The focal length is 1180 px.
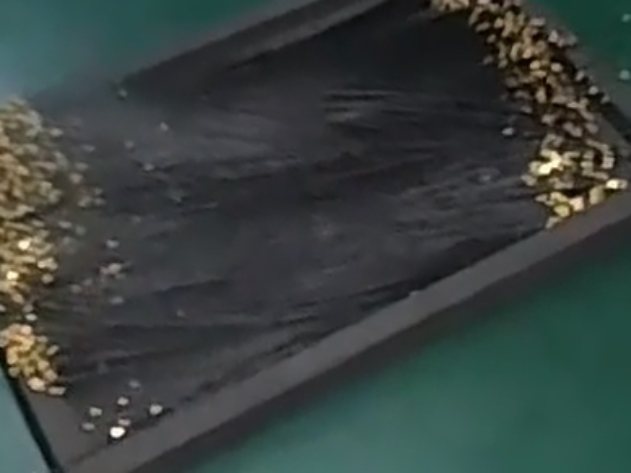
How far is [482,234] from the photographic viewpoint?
41.4 centimetres

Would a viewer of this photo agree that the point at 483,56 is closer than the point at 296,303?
No

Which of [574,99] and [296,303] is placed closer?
[296,303]

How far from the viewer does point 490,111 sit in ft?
1.46

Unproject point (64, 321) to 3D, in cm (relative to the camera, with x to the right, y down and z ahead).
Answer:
(-8.3, 2.8, 38.7)

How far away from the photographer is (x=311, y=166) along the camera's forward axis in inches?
16.85

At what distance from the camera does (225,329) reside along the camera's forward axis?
0.39 m

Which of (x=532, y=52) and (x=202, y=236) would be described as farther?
(x=532, y=52)

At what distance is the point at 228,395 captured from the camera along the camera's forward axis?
0.38 metres

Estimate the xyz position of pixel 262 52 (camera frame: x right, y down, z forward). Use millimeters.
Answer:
(-21, -73, 465)

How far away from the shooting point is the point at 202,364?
387 millimetres

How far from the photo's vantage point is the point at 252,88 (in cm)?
45.1

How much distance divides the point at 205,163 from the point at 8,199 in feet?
0.24

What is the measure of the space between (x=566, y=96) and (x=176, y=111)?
147 millimetres

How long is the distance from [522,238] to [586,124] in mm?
60

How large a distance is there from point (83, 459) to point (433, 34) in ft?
0.71

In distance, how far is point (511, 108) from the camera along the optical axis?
1.465 feet

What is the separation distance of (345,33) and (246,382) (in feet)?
0.54

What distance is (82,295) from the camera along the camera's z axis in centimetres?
39.5

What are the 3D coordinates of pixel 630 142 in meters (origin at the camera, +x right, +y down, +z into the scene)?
(0.114, -0.034, 0.434)

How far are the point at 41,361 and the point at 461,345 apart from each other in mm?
150
